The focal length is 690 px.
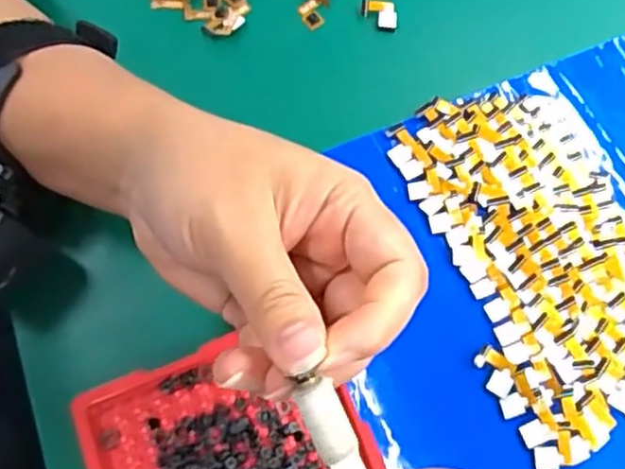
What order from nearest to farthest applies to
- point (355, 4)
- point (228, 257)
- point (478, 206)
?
point (228, 257) → point (478, 206) → point (355, 4)

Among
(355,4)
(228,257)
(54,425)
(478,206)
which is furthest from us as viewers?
(355,4)

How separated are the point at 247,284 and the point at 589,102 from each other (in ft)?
0.678

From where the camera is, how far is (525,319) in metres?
0.288

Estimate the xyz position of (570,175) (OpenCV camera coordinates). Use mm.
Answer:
(118, -27, 307)

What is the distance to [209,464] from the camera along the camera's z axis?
26.9cm

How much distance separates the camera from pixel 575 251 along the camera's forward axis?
11.65 inches

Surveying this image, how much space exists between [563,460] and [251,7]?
24.6 cm

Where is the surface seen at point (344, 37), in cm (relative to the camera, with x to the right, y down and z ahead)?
(1.7, -9.9, 33.9)

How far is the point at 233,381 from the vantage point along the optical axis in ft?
0.636

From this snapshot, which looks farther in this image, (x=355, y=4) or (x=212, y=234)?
(x=355, y=4)

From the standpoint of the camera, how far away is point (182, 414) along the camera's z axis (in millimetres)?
278

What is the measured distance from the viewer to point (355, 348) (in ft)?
0.618

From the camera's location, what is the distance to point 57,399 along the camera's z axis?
274mm

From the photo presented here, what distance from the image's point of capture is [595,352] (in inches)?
11.15

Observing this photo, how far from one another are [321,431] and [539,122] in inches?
7.73

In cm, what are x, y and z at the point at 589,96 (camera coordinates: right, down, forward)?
(13.3, -6.6, 32.0)

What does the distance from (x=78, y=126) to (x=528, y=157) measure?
19.2 cm

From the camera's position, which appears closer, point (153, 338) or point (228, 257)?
point (228, 257)

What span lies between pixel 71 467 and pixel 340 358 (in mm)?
133

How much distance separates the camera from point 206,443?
0.893ft

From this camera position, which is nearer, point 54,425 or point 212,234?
point 212,234

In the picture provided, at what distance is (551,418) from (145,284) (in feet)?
0.569
